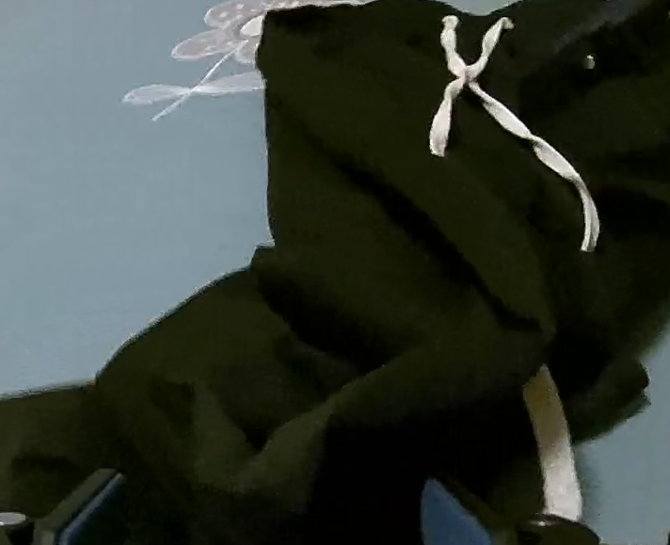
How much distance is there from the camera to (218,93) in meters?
0.496

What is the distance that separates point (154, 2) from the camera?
2.190ft

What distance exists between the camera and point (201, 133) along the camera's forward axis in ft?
1.506

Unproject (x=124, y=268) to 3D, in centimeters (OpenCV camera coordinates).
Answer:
(-11.3, -0.3, 36.6)

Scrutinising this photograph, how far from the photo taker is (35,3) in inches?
28.79

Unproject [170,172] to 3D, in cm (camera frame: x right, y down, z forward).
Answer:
(-10.2, -6.3, 42.8)

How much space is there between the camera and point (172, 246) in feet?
1.233

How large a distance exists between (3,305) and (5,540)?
11.85 inches

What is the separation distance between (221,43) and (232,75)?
0.068 m

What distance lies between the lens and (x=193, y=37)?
585 millimetres

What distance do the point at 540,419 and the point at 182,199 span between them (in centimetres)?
26.2

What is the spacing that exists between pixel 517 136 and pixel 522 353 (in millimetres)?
159

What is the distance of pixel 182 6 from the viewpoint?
64.4cm

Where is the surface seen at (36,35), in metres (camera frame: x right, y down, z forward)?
(-0.303, -0.250, 0.648)

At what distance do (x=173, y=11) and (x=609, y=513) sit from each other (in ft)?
1.917

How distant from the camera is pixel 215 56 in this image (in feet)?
1.787

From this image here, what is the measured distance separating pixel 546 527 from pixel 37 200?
0.406 metres

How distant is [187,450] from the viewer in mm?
221
